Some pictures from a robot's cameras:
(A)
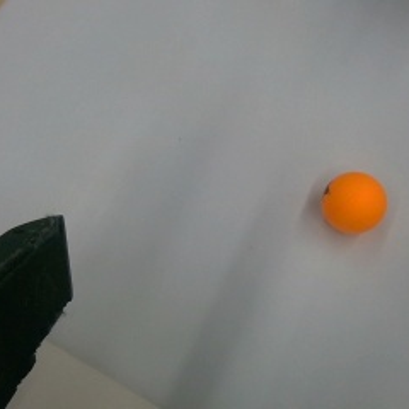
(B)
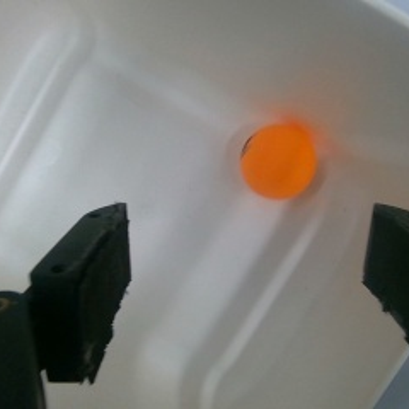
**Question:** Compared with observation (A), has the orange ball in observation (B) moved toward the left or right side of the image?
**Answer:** left

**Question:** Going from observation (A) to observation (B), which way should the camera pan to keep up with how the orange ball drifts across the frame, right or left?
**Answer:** left

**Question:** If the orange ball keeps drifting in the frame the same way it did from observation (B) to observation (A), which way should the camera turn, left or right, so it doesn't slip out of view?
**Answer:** right

